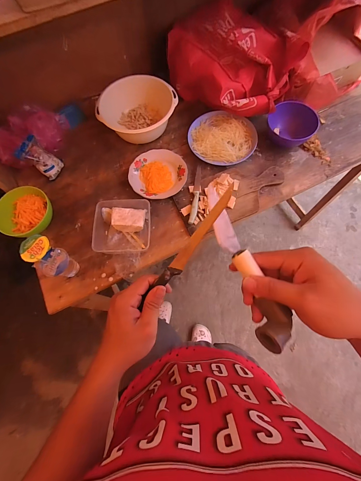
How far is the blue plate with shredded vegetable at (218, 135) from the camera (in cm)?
77.8
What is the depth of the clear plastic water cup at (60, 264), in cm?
61.9
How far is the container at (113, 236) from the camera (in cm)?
67.2
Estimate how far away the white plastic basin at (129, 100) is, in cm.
78.9
